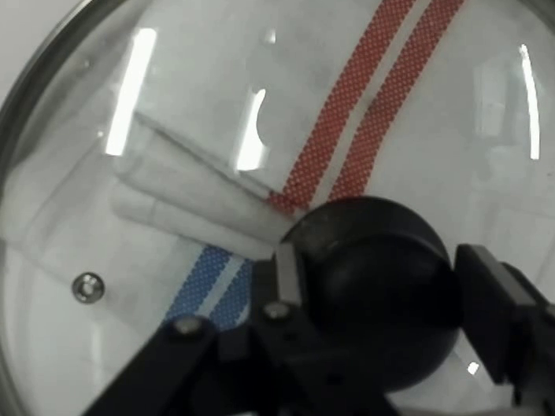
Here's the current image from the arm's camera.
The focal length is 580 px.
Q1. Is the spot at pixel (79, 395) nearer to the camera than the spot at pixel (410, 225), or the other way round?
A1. the spot at pixel (410, 225)

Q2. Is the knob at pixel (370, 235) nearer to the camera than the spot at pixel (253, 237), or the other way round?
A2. the knob at pixel (370, 235)

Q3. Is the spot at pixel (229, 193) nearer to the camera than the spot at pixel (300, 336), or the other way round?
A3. the spot at pixel (300, 336)

